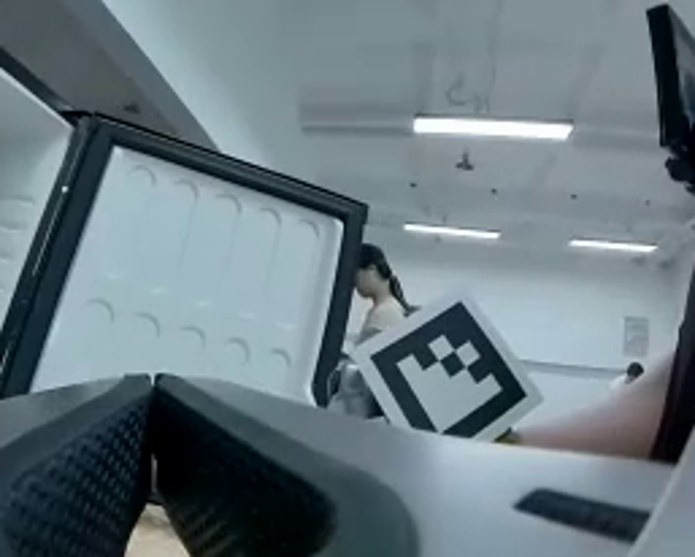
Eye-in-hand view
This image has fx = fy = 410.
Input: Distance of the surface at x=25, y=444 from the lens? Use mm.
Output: 61 millimeters or so.
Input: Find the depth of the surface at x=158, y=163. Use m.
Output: 0.465 meters.
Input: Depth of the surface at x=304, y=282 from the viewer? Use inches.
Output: 22.6 inches from the camera.
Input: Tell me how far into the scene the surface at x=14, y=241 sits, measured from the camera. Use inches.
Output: The camera is 15.4 inches from the surface at x=14, y=241.
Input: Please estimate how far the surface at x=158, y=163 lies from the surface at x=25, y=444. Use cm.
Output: Roughly 47.5 centimeters.
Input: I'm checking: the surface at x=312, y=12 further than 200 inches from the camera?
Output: no
